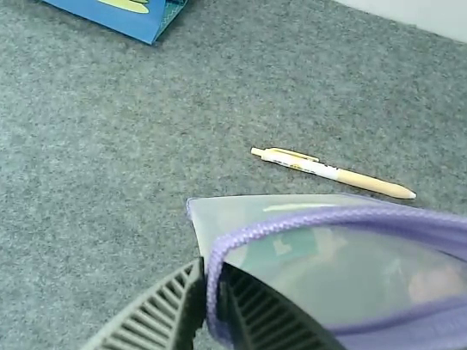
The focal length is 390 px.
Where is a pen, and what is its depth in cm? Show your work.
Pixel: (308, 163)
Opposite edges: (252, 148), (415, 195)
Span in pixels = √((415 - 252)² + (195 - 148)²) = 170 px
Actual span ≈ 14.4 cm
Depth = focal length × actual span / span in pixels = 390 × 14.4 / 170 = 33.0 cm
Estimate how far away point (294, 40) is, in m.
0.399
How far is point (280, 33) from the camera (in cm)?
40.2
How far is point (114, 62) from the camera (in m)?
0.372
